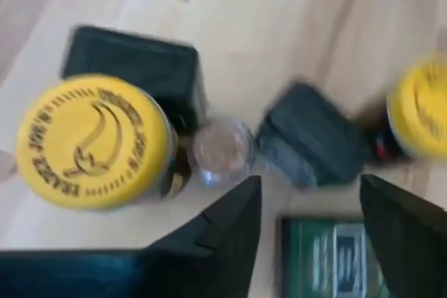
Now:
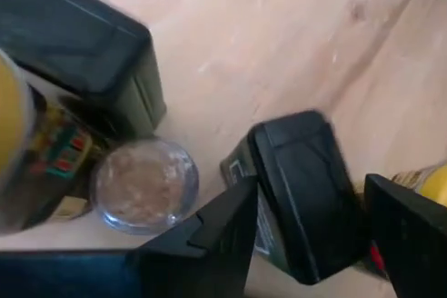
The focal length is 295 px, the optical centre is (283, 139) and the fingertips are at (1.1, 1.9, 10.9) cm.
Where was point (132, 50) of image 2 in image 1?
[190, 65]
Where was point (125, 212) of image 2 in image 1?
[218, 168]
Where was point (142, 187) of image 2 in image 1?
[222, 151]
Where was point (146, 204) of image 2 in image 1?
[229, 160]
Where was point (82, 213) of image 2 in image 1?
[183, 184]
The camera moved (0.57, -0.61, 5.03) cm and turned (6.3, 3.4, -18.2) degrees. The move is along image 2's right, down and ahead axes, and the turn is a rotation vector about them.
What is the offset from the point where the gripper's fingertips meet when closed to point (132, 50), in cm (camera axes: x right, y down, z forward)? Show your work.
Same point in image 1: (190, 65)
Lens distortion: small
Corrected for the turn = (190, 65) rotated by (-6.3, -3.4, 18.2) degrees = (196, 70)
Disparity in x = 196 - 132 = 64 px
Pixels from centre = 196 - 283 = -87 px
Depth = (focal length · move right - pixels from centre · move ahead) / disparity = (295 · 0.57 - (-87) · 5.03) / 64 = (168.15 - (-437.61)) / 64 = 605.76 / 64 = 9.5 cm
Right of the camera = (x - centre x) · depth / focal length = (132 - 283) · 9.5 / 295 = -4.9 cm
Down from the camera = (y - centre y) · depth / focal length = (50 - 139) · 9.5 / 295 = -2.9 cm
From the fingertips = (right, down, depth) - fingertips = (-4.9, -2.9, 9.5) - (1.1, 1.9, 10.9) = (-6.0, -4.8, -1.4) cm
Between the fingers? no
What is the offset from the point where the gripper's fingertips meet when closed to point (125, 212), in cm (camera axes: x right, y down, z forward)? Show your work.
Same point in image 1: (218, 168)
Lens distortion: small
Corrected for the turn = (218, 168) rotated by (-6.3, -3.4, 18.2) degrees = (187, 176)
Disparity in x = 187 - 125 = 62 px
Pixels from centre = 187 - 283 = -96 px
Depth = (focal length · move right - pixels from centre · move ahead) / disparity = (295 · 0.57 - (-96) · 5.03) / 62 = (168.15 - (-482.88)) / 62 = 651.03 / 62 = 10.5 cm
Right of the camera = (x - centre x) · depth / focal length = (125 - 283) · 10.5 / 295 = -5.6 cm
Down from the camera = (y - centre y) · depth / focal length = (212 - 139) · 10.5 / 295 = 2.6 cm
From the fingertips = (right, down, depth) - fingertips = (-5.6, 2.6, 10.5) - (1.1, 1.9, 10.9) = (-6.7, 0.7, -0.4) cm
Between the fingers? no
